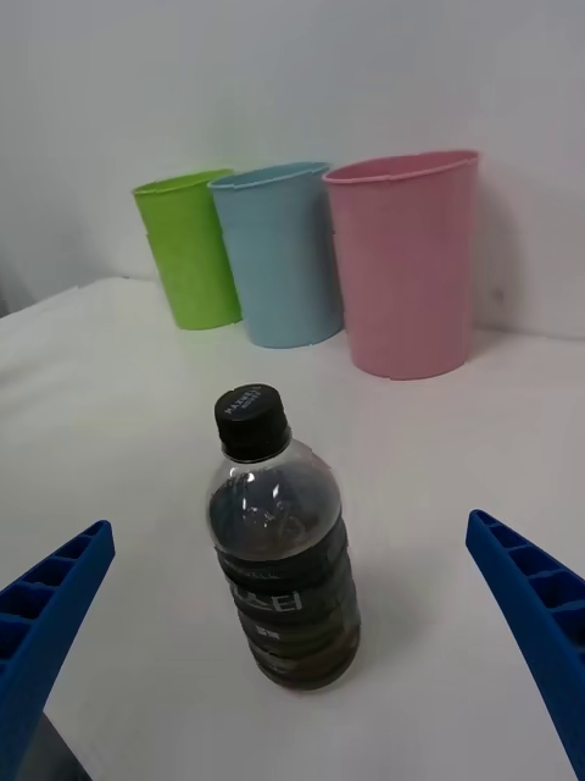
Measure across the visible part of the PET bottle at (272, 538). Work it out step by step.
Real size ≈ 6.7 cm
Opposite edges: (214, 549), (345, 526)
Apparent size = √((345 - 214)² + (549 - 526)²) = 133 px
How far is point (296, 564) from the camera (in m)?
0.22
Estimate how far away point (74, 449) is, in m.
0.54
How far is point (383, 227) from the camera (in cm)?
47.3
